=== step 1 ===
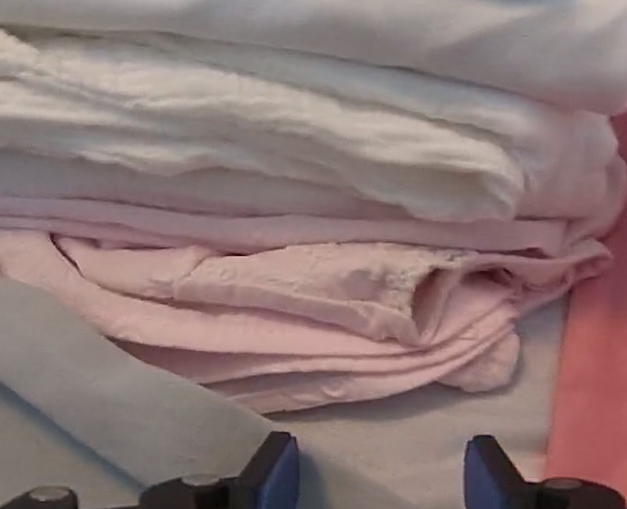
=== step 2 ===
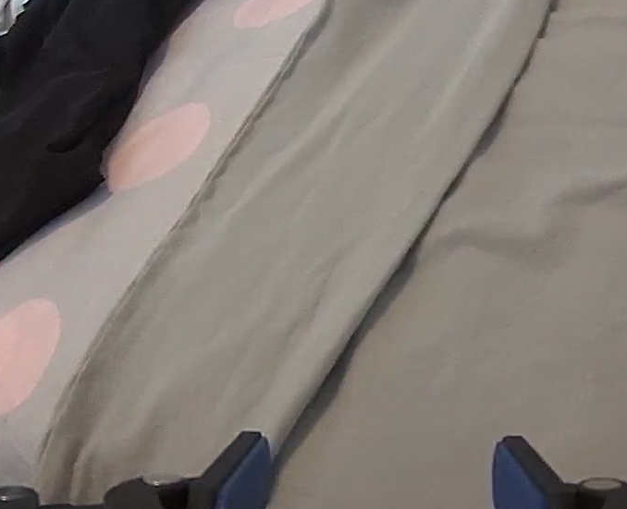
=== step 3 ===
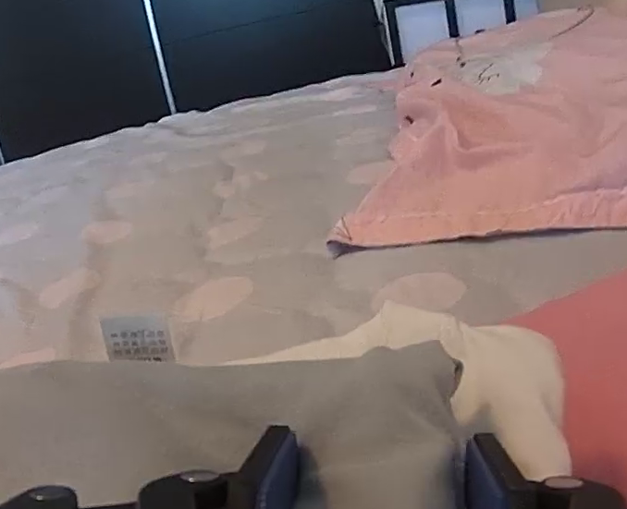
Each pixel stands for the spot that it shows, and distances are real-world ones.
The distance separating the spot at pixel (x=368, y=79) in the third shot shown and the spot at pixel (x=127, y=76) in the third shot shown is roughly 129.9 centimeters.
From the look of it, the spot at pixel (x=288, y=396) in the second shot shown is 23.5 centimeters from the camera.
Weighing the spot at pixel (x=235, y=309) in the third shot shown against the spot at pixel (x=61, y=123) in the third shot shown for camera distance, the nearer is the spot at pixel (x=235, y=309) in the third shot shown.
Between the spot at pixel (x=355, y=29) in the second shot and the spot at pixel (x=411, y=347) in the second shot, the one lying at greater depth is the spot at pixel (x=355, y=29) in the second shot.
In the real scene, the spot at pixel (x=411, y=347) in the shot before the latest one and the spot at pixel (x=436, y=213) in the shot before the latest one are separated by 6.2 centimeters, point to point.
